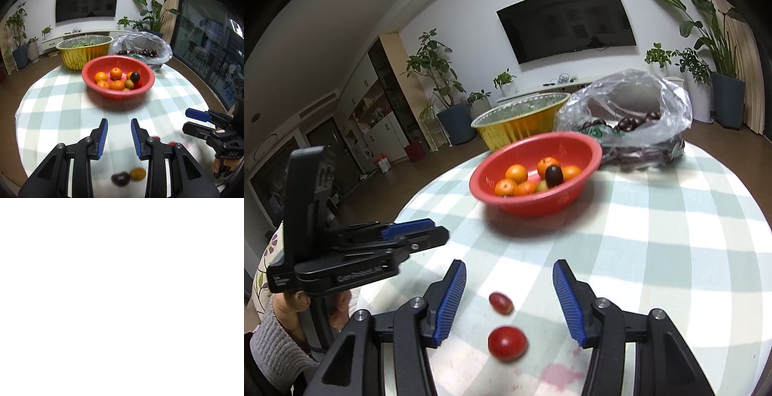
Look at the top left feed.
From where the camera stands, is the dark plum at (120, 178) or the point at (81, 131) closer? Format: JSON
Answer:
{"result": "dark plum at (120, 178)"}
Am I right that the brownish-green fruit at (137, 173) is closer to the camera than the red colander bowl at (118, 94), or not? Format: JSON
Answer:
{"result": true}
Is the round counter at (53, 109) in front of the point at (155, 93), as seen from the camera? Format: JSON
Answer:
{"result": true}
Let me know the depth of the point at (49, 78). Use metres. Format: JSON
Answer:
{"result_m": 0.287}
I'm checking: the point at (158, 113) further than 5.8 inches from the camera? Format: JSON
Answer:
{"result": true}
